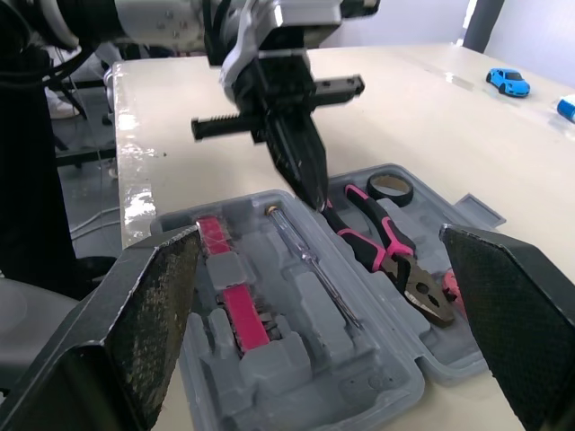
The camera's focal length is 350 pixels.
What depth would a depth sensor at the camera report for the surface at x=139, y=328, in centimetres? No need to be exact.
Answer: I'd say 6 cm.
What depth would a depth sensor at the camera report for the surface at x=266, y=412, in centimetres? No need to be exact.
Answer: I'd say 18 cm.
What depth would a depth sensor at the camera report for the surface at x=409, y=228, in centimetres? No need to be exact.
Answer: I'd say 29 cm.
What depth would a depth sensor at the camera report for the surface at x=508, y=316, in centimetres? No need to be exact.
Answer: I'd say 7 cm.
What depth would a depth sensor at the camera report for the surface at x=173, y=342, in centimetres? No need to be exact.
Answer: I'd say 8 cm.
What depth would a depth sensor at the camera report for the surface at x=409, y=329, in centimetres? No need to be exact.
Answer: I'd say 21 cm.
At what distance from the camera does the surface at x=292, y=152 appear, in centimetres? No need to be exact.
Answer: Roughly 22 cm from the viewpoint.
